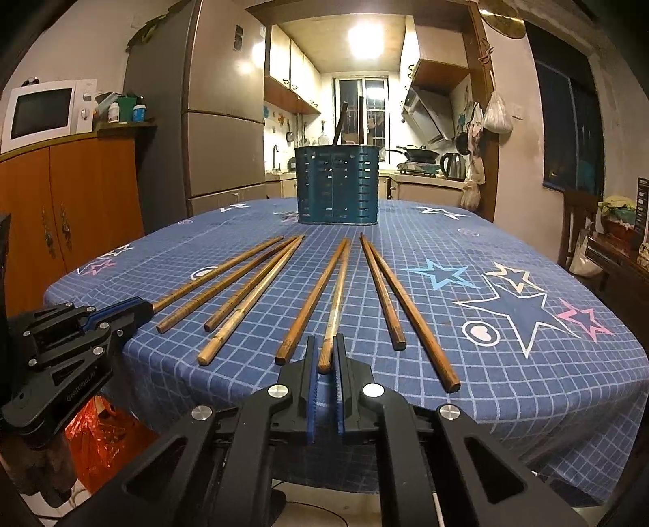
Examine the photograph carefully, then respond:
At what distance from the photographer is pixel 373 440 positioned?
0.208 feet

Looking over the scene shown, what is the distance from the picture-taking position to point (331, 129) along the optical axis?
3072mm

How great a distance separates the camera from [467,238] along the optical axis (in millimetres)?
353

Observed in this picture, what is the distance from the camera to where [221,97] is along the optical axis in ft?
2.622

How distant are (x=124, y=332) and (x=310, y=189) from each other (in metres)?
0.363

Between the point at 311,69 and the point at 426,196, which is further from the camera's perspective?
the point at 311,69

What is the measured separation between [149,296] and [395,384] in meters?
0.220

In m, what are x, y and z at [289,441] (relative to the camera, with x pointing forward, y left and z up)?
(0.062, 0.010, -0.049)

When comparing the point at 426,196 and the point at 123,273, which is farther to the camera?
the point at 426,196

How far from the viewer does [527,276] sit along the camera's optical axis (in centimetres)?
21.4

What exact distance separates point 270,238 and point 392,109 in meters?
3.496

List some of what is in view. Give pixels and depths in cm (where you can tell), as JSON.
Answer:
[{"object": "microwave", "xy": [43, 112]}, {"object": "blue holder", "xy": [338, 185], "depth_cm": 40.3}, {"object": "orange cupboard", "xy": [77, 211]}, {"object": "round table", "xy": [527, 405]}]

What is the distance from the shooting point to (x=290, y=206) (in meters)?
0.632

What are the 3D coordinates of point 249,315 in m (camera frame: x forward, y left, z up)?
(0.169, 0.052, -0.027)

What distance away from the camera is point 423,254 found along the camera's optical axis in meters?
0.281

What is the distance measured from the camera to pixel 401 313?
168 mm

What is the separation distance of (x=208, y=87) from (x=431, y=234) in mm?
1004

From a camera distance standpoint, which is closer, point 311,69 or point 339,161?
point 339,161
